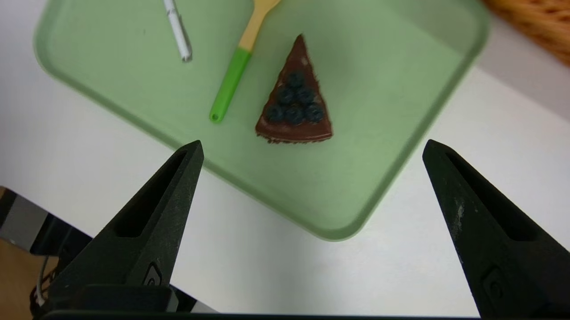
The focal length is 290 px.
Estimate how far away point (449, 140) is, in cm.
28.9
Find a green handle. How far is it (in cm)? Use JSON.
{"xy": [242, 54], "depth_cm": 27.4}
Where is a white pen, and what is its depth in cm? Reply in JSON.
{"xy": [185, 49], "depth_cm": 28.2}
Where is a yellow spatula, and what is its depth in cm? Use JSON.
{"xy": [248, 37], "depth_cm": 27.2}
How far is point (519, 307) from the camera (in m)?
0.065
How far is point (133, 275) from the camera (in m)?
0.064
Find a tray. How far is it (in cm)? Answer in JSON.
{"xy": [394, 48], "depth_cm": 27.9}
